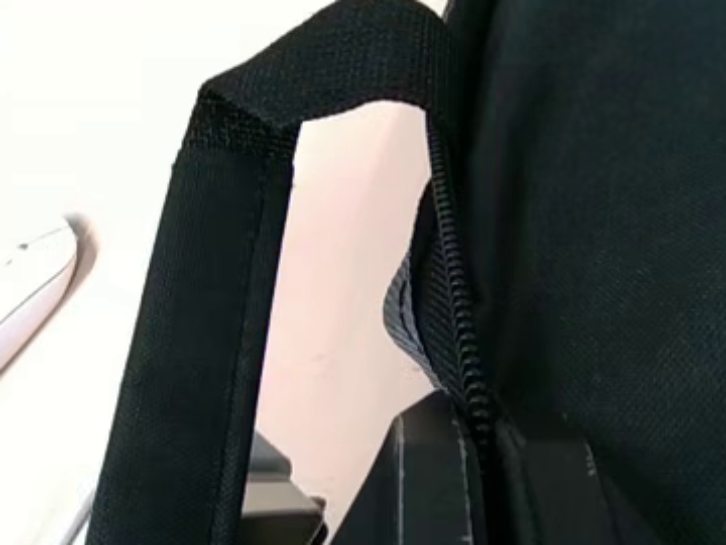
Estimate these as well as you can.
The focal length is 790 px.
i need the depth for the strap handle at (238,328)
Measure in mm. 110 mm
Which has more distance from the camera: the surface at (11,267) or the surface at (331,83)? The surface at (11,267)
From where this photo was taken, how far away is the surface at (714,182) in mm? 114 mm
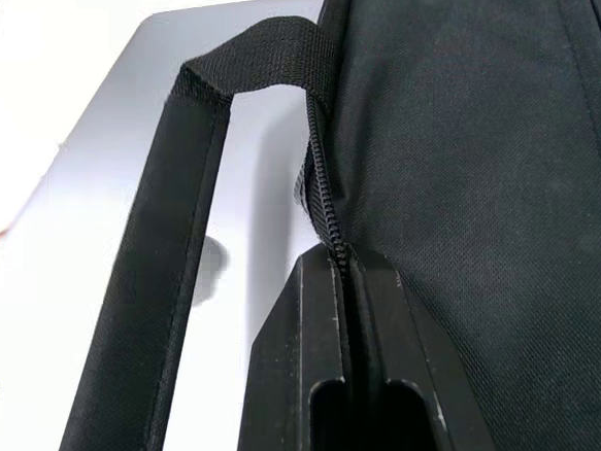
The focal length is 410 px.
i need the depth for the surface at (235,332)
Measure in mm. 122 mm
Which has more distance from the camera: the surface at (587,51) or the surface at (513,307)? The surface at (587,51)
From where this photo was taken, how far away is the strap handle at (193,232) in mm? 98 mm
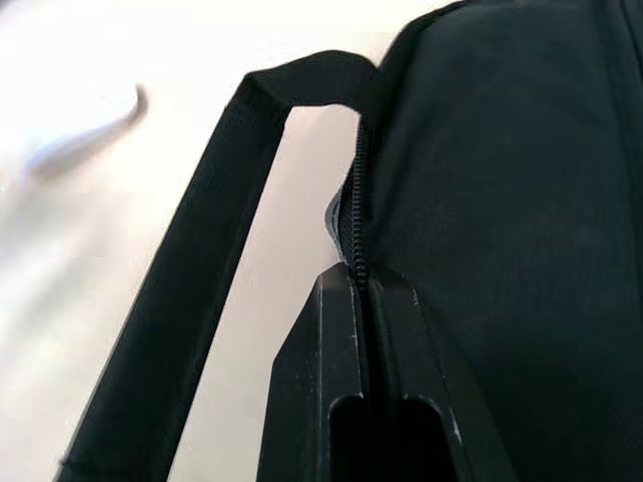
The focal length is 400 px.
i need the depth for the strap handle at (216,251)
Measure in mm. 92 mm
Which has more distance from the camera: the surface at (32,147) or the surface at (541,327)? The surface at (32,147)
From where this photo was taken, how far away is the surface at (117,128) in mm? 295 mm
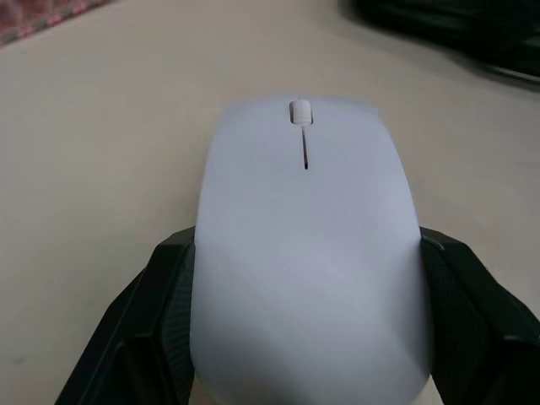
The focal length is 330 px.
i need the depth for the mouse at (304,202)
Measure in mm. 83 mm
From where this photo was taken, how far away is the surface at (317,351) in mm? 67 mm
